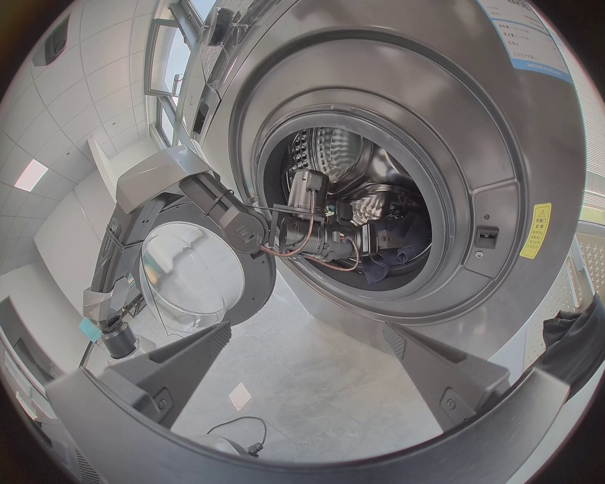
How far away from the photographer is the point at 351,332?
48.3 cm

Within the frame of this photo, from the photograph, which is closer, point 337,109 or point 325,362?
point 337,109

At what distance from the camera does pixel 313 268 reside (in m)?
0.374

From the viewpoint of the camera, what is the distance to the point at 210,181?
191 millimetres

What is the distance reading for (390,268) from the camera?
288mm

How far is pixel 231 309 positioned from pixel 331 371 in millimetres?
382

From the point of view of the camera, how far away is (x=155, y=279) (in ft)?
1.172

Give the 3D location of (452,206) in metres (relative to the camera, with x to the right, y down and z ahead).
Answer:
(0.133, -0.032, 0.112)

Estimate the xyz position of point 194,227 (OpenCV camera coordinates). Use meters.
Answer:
(-0.243, -0.033, 0.329)

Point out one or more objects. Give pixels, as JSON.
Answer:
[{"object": "thin cable", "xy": [248, 417]}]

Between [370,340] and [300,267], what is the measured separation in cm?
31.1

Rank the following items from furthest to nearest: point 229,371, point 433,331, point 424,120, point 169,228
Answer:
point 229,371 > point 169,228 > point 433,331 > point 424,120

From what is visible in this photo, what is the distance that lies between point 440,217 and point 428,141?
0.069 meters

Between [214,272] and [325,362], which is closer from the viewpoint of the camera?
[214,272]

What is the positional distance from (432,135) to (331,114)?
90 mm

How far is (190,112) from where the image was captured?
0.248 meters

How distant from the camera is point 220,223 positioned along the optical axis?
0.198 m

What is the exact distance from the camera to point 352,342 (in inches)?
19.84
